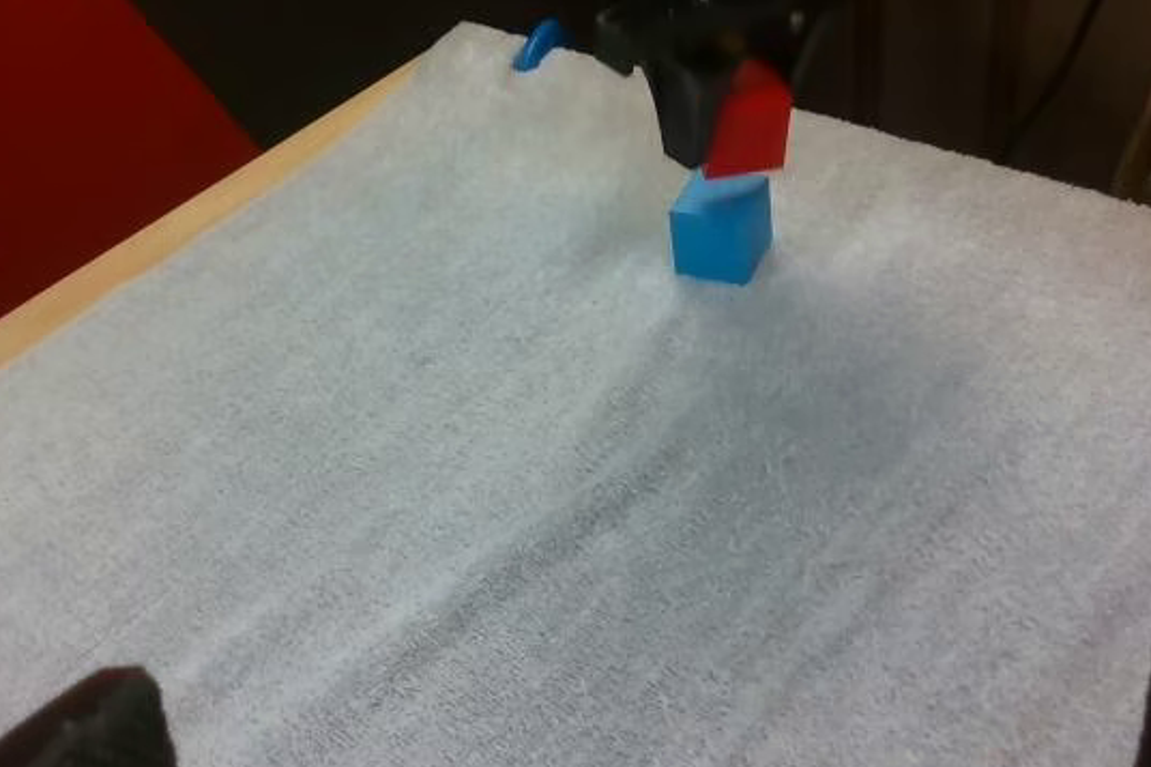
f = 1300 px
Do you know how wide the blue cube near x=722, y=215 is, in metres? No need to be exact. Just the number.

0.05

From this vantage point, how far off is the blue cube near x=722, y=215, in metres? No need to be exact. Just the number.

0.61

